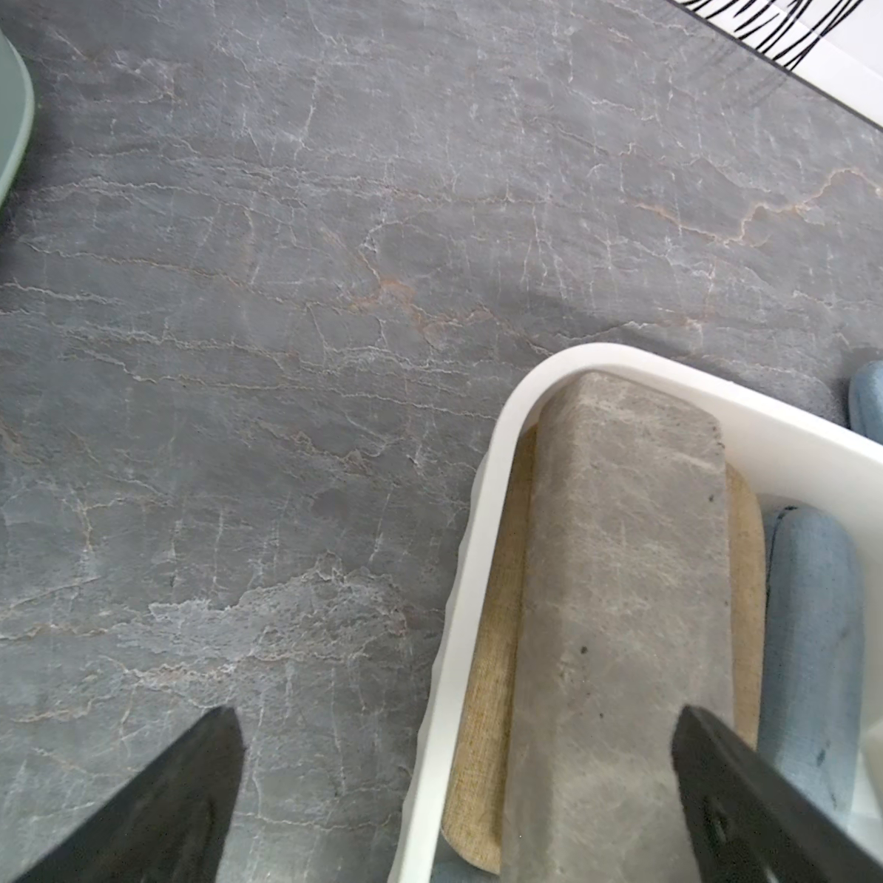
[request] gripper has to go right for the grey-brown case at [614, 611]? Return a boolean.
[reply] True
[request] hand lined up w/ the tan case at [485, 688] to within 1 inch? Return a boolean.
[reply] False
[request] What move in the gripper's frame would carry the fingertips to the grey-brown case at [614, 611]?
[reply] Right 1.9 inches, then down 1.0 inches, then forward 2.1 inches
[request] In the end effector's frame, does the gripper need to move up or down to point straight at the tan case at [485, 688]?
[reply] Down
